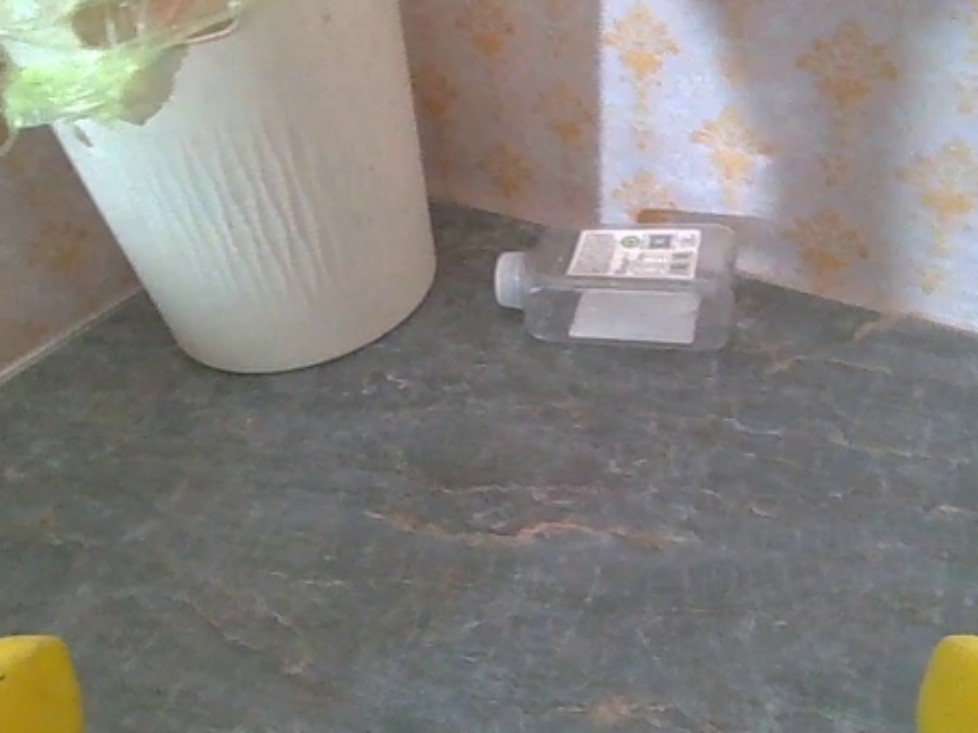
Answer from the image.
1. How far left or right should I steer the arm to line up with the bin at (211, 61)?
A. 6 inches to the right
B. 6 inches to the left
B
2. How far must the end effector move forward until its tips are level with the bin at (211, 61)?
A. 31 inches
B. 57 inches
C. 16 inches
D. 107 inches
C
